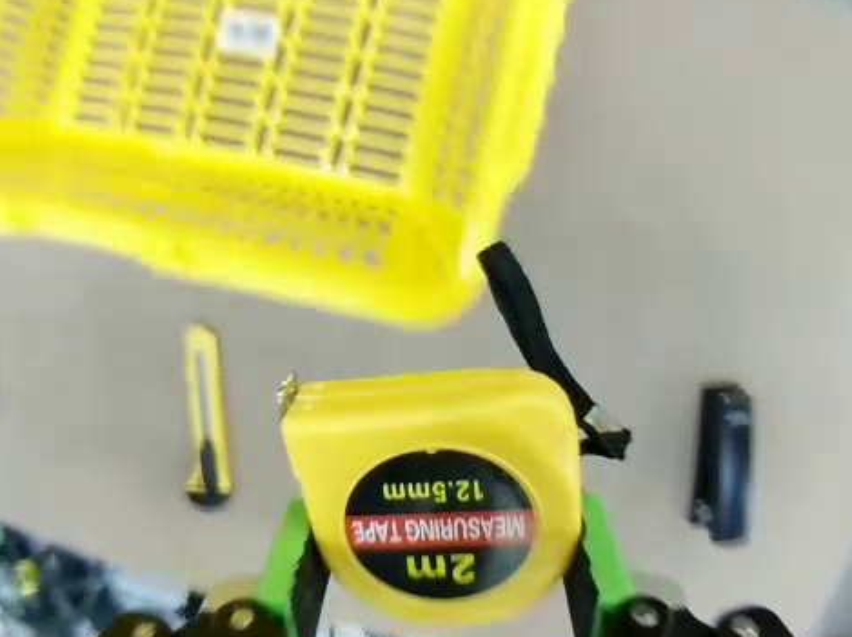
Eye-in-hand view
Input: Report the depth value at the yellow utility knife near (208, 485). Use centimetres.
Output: 46.9 cm.
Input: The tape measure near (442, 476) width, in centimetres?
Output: 5.0 cm.
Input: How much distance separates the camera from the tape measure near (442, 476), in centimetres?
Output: 11.5 cm.
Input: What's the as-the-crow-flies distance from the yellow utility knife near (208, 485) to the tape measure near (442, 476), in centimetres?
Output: 39.8 cm.
